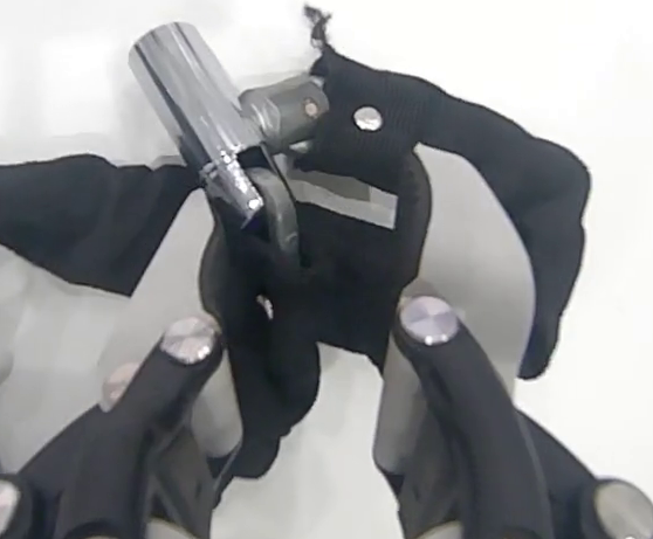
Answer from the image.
the lock seen at [316, 267] camera range: 11.7 cm
depth to the spot at [647, 347]: 19.8 cm
camera-nearest of the spot at [158, 55] and the spot at [98, 40]: The spot at [158, 55]
